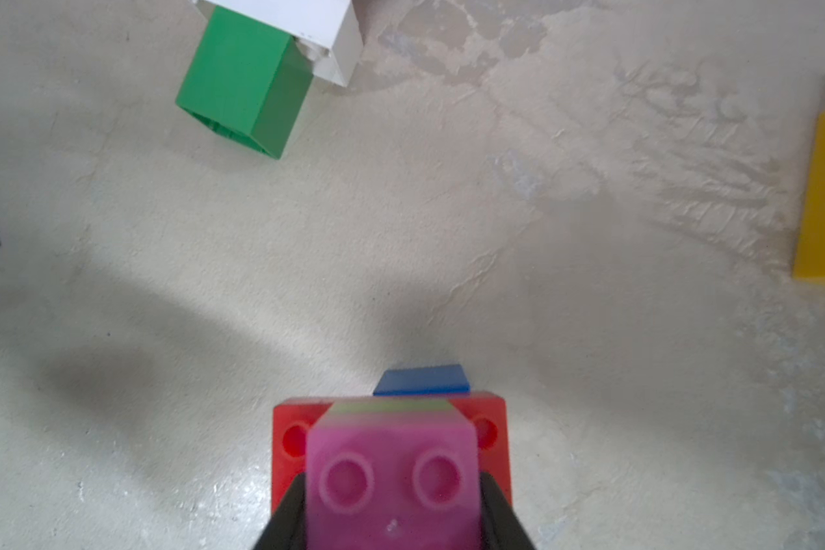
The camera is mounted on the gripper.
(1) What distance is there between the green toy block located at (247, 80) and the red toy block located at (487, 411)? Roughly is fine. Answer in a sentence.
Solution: The green toy block located at (247, 80) and the red toy block located at (487, 411) sit about 14 cm from each other.
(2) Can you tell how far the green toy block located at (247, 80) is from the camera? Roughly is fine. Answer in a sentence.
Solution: The camera's distance to the green toy block located at (247, 80) comes out to 16 cm.
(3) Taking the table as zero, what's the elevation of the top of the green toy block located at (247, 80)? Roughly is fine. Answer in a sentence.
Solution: Measured up from the table, the highest point of the green toy block located at (247, 80) is at 3 cm.
